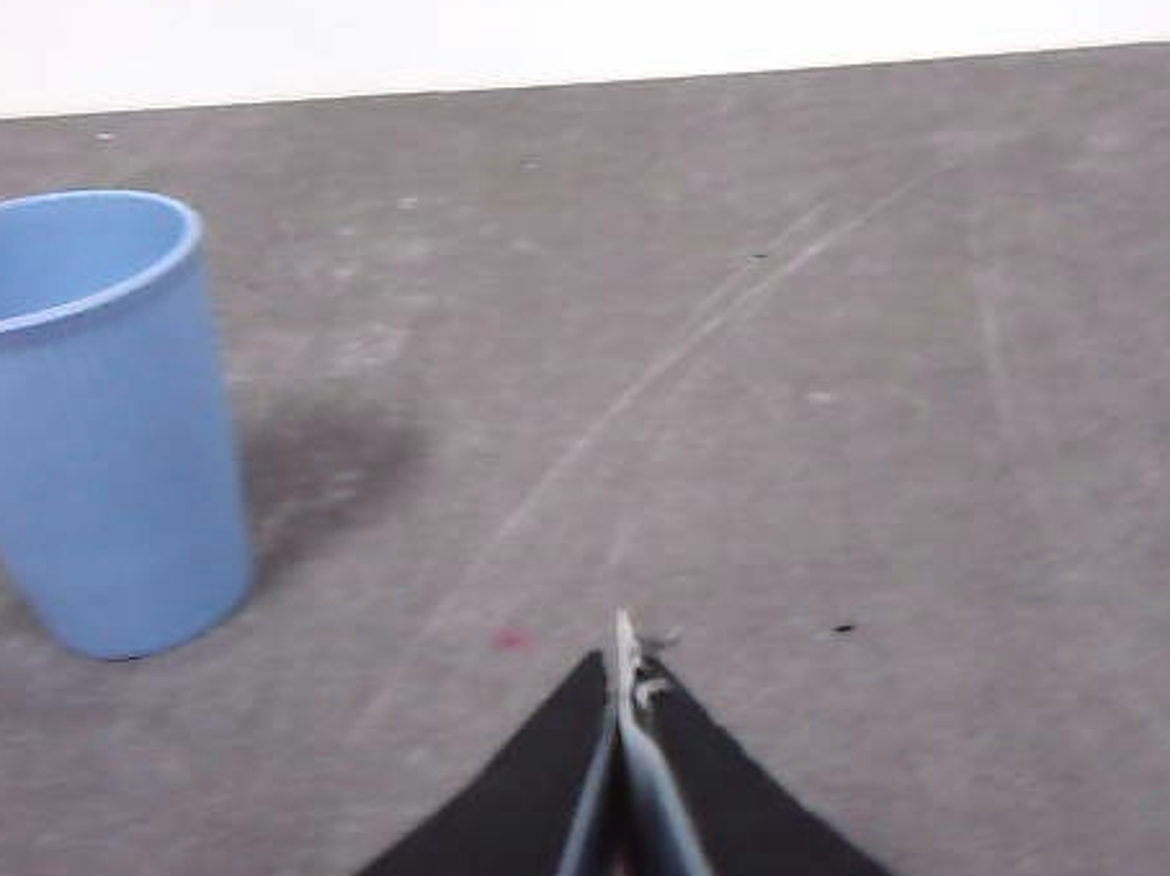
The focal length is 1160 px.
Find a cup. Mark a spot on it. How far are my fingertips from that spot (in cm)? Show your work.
Where the fingertips would meet: pixel (622, 681), depth: about 13.4 cm
Cup: pixel (39, 338), depth: about 25.4 cm
Ahead = object depth - fingertip depth = 25.4 - 13.4 = 12.0 cm
Right of the fingertips: about -12.7 cm
Down from the fingertips: about -5.2 cm
Straight-line distance = sqrt(ahead^2 + right^2 + down^2) = sqrt(12.0^2 + (-12.7)^2 + (-5.2)^2) = 18.2 cm
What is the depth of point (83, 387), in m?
0.265
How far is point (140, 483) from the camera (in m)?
0.286
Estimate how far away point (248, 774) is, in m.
0.279
